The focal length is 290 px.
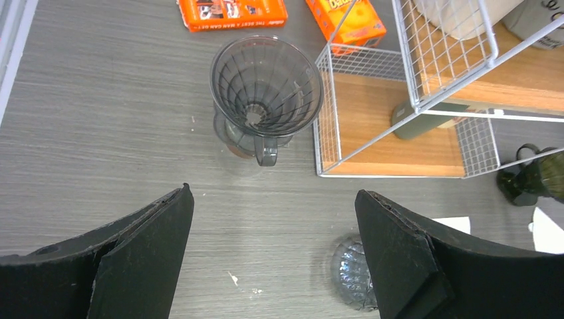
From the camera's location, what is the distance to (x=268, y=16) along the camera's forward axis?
1.669 ft

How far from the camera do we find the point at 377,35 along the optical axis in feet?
1.773

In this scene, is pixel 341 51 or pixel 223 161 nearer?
pixel 223 161

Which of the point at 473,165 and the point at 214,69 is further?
the point at 473,165

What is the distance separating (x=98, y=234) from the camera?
0.284ft

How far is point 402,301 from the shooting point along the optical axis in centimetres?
9.6

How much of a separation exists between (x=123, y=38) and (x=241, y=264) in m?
0.399

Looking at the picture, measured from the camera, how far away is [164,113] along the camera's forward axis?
0.439 m

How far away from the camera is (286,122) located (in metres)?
0.281

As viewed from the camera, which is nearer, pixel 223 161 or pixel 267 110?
pixel 267 110

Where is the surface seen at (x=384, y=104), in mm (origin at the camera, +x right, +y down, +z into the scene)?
(192, -104, 537)

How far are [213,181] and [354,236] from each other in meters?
0.239

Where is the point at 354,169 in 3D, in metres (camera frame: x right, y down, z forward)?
(0.123, 0.015, 0.484)

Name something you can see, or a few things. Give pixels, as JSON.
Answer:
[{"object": "clear grey dripper", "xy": [266, 93]}]

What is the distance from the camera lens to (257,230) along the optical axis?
428 millimetres

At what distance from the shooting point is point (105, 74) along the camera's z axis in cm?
43.2

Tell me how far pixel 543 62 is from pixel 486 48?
0.078 metres

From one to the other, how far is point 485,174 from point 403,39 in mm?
439
